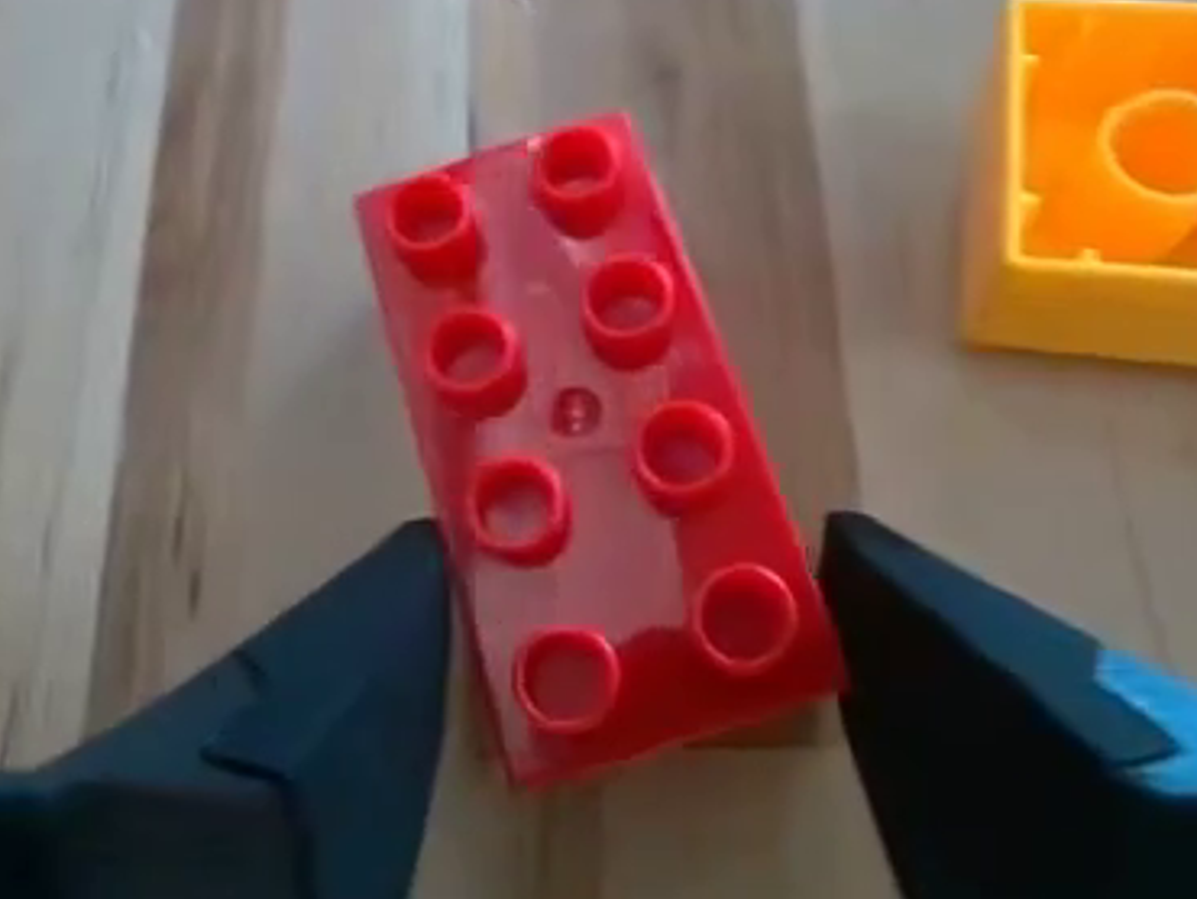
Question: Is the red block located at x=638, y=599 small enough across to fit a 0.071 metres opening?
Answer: Yes

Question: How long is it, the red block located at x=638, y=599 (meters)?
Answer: 0.062 metres

